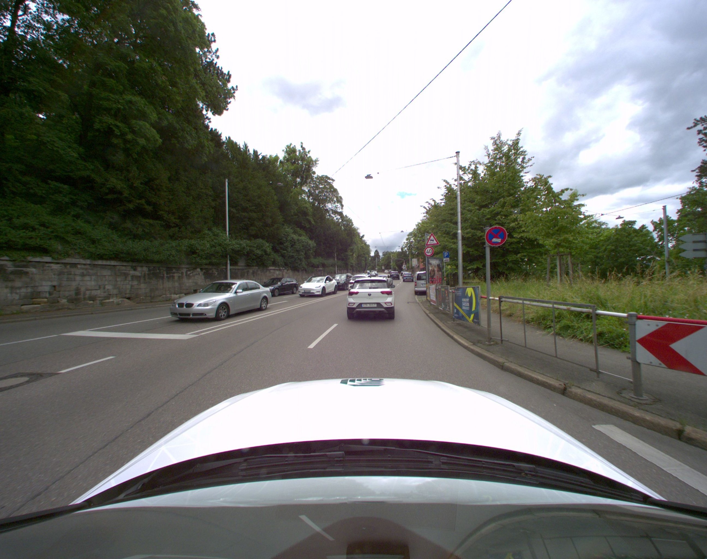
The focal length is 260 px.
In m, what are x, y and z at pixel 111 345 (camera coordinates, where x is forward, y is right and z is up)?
(6.25, -5.84, -1.58)

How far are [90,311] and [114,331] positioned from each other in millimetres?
5136

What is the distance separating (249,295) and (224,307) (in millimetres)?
1609

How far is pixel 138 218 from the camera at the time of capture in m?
14.8

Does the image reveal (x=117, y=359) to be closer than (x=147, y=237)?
Yes

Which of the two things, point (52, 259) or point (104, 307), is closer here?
point (52, 259)

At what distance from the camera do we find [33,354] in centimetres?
546

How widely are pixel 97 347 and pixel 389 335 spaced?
22.7ft

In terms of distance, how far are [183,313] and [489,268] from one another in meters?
18.9

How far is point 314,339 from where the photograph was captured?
6735mm

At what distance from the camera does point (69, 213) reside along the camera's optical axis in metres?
12.8

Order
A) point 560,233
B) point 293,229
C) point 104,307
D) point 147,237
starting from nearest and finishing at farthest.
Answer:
point 560,233 < point 104,307 < point 147,237 < point 293,229

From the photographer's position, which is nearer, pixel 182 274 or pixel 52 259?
pixel 52 259

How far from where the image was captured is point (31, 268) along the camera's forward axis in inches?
412

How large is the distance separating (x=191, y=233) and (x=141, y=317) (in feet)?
32.6

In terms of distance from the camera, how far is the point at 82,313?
10.6 metres

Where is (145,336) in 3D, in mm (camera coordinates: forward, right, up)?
(7162, -5769, -1566)

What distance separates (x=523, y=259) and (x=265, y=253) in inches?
853

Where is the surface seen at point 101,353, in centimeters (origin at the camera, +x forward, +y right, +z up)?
(558, -543, -157)

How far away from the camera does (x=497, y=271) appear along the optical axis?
19854 mm

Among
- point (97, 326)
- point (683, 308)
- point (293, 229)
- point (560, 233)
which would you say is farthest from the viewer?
point (293, 229)

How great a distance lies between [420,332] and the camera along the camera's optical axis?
7.36 meters

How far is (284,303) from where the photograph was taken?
15.7 metres
